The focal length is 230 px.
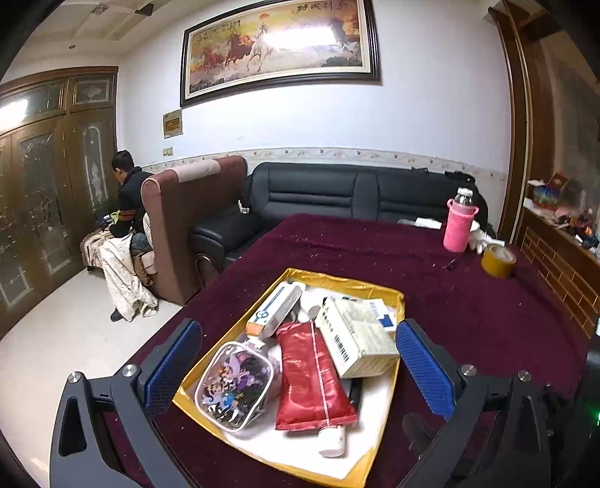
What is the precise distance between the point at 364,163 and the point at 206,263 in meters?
1.381

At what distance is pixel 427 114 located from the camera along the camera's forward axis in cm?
134.4

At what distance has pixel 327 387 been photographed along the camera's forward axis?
0.725 ft

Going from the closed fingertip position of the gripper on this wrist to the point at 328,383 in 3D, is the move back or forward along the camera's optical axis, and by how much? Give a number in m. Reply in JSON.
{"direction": "forward", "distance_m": 0.096}

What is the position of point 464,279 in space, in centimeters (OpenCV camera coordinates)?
(40.4, 6.4, 45.7)

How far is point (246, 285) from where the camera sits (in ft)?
1.502

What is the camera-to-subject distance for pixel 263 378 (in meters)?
0.211

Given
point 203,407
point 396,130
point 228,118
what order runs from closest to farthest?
point 203,407 → point 396,130 → point 228,118

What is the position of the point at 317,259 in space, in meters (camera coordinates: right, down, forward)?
(0.042, 0.017, 0.554)

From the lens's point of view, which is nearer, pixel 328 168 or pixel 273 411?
pixel 273 411

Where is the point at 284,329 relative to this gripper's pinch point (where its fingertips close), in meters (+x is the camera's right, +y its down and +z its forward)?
(-0.021, 0.077, 0.193)

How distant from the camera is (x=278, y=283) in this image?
0.408 meters

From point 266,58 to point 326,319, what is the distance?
2.094m

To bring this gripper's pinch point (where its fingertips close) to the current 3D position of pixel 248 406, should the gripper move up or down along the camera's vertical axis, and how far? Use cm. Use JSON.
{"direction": "down", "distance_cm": 12.3}

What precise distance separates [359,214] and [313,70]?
1230 mm

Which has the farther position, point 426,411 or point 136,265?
point 136,265

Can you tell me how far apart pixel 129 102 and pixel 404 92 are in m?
3.113

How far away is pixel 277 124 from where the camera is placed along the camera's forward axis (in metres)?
1.706

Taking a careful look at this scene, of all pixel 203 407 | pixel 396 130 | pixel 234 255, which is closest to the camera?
pixel 203 407

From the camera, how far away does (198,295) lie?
16.54 inches

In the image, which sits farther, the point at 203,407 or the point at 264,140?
the point at 264,140

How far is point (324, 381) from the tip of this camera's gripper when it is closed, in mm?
151

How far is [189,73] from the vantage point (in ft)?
5.239

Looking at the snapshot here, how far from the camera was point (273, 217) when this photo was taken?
1.653 metres

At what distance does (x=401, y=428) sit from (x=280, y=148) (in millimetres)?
1950

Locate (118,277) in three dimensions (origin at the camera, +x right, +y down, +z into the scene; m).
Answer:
(-1.328, 0.180, 1.301)

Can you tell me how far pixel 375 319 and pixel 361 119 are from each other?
170.1 cm
